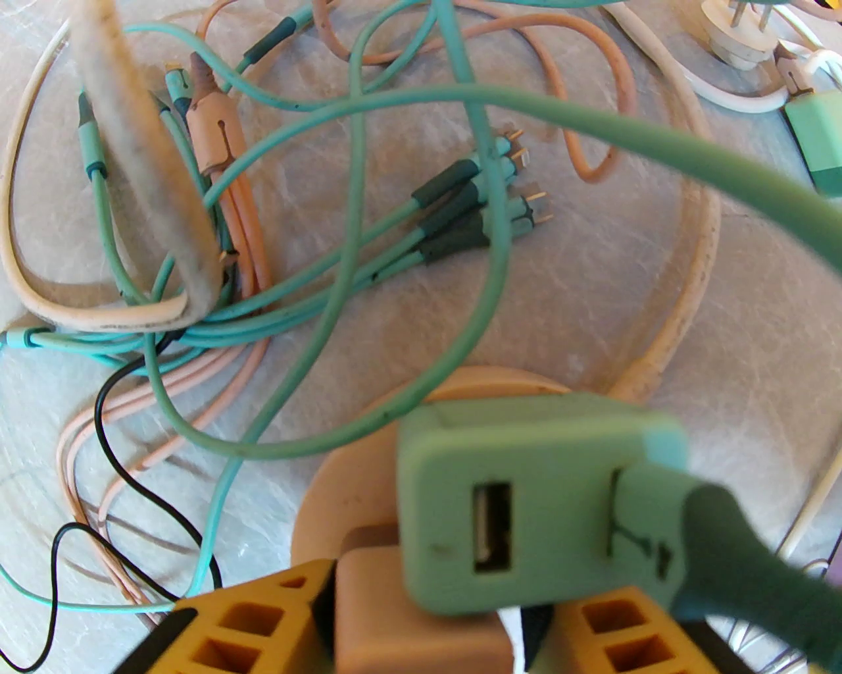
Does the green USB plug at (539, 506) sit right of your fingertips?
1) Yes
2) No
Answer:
1)
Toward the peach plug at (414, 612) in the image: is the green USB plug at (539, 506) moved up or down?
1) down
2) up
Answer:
1)
